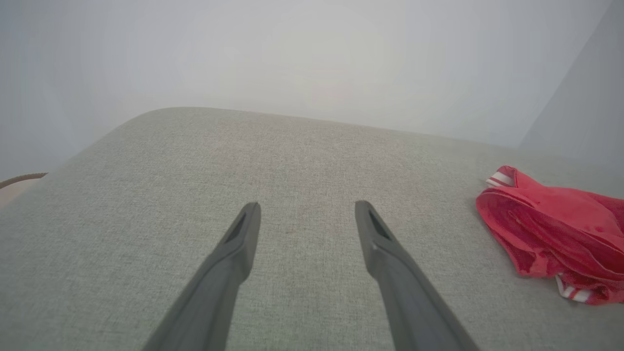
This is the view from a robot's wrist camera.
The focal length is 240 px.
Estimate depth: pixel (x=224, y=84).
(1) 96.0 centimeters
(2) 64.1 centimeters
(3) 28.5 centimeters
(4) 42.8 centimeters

2

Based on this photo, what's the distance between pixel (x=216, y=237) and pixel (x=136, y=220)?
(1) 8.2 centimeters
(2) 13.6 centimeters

1

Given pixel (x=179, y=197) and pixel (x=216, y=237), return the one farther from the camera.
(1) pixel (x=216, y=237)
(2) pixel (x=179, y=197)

2

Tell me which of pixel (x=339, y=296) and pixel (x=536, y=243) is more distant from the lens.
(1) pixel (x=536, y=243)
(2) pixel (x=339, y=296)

1

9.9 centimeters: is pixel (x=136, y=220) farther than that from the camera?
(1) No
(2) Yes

2

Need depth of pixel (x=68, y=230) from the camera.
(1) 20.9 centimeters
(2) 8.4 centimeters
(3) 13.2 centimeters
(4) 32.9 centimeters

1

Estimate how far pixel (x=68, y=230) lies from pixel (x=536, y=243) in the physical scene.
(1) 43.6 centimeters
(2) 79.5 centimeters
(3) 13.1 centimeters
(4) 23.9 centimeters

1

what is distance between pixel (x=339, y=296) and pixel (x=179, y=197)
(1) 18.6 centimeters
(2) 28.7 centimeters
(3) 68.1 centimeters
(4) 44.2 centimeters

1

